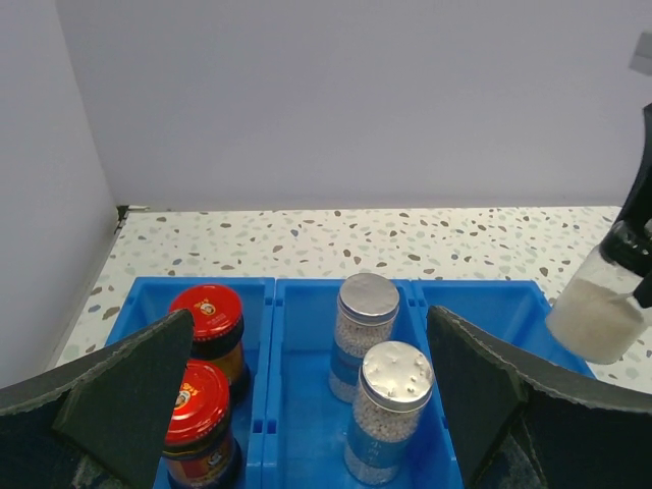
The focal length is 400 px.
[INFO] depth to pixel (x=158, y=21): 0.570 meters.
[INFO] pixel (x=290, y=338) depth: 0.485 meters.
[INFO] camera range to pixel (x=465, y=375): 0.107 meters.
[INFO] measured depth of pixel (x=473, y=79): 0.671 meters.
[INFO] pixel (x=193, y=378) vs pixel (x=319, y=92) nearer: Pixel (x=193, y=378).
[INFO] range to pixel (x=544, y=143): 0.761 meters.
